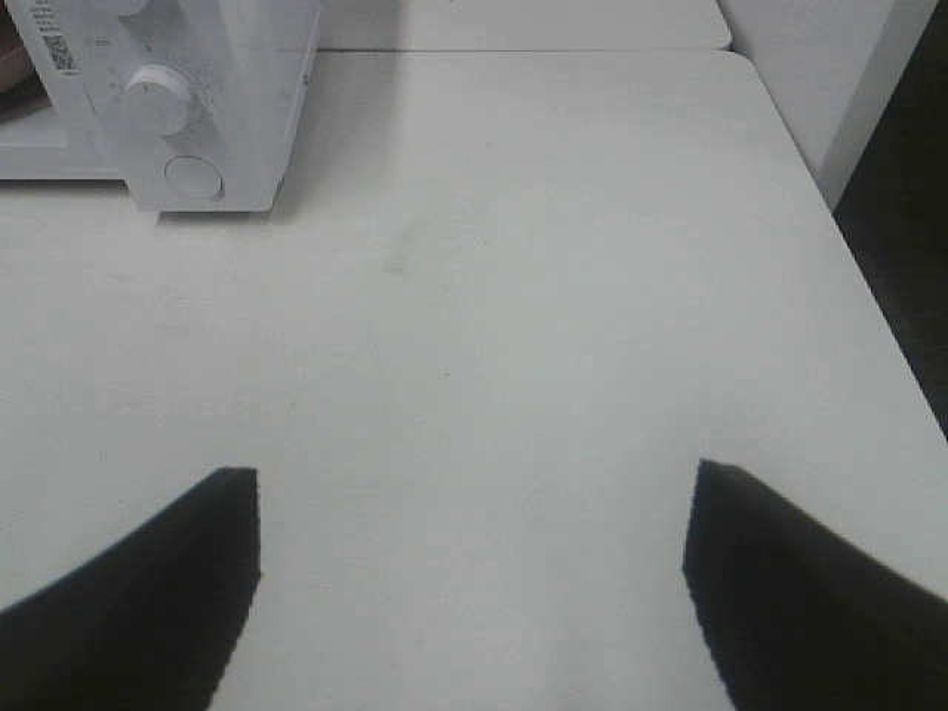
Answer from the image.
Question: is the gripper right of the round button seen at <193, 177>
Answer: Yes.

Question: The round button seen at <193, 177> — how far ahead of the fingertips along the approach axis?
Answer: About 15.5 in.

